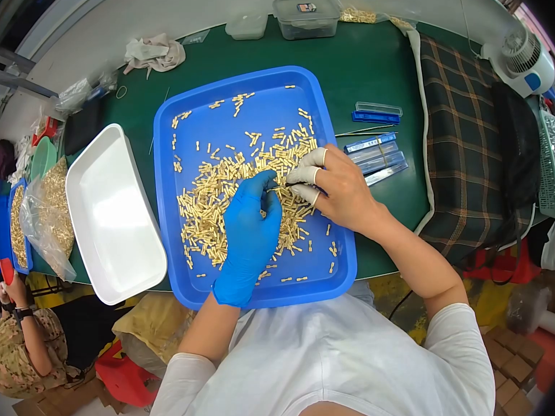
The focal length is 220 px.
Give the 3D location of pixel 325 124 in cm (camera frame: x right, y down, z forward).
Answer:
(7.5, -12.8, 32.0)

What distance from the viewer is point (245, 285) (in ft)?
0.837

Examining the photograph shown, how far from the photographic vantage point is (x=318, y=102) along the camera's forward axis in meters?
0.322

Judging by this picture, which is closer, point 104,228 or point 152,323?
point 104,228

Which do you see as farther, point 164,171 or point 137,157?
point 137,157

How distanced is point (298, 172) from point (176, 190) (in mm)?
232

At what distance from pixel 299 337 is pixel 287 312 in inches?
2.33

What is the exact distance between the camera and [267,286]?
0.347 m

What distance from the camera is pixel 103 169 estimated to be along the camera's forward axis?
0.435 metres

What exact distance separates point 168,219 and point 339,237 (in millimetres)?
283

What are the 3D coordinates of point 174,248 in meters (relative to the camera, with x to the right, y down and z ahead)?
(-0.172, 0.067, 0.339)

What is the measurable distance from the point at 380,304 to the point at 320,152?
1200 millimetres

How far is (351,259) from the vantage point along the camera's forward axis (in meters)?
0.308

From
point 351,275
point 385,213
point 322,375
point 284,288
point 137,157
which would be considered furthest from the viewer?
point 137,157

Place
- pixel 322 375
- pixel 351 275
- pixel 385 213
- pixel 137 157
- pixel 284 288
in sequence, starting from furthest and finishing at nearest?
pixel 137 157, pixel 284 288, pixel 351 275, pixel 385 213, pixel 322 375

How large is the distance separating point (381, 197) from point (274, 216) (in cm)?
19.8

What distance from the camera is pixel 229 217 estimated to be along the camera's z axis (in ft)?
0.801

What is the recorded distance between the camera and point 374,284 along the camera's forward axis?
109.4cm

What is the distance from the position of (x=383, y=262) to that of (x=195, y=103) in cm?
44.4

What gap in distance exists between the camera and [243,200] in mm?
239

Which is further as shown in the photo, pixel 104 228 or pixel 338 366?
pixel 104 228

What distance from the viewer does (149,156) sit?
374mm

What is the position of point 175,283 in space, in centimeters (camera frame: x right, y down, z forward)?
(-17.0, 12.8, 32.9)
